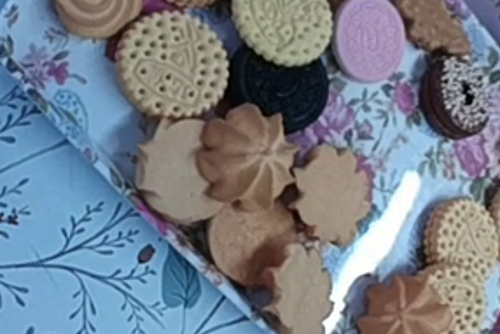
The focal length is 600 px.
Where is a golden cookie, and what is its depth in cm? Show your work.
Location: (170, 60)
Endpoints: (118, 65), (226, 65)
Apparent span = 226 - 118 = 108 px
Physical span ~ 4.6 cm
Distance = focal length * physical span / apparent span = 600 * 4.6 / 108 = 25.6 cm
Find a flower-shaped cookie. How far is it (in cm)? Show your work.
Location: (245, 160)
Endpoints: (238, 202), (256, 108)
Apparent span = sqrt((256 - 238)**2 + (202 - 108)**2) = 96 px
Physical span ~ 3.8 cm
Distance = focal length * physical span / apparent span = 600 * 3.8 / 96 = 23.8 cm
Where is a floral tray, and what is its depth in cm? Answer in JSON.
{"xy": [415, 168], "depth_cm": 28.9}
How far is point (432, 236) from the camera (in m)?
0.27
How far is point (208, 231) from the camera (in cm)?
23.1
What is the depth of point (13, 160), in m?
0.22
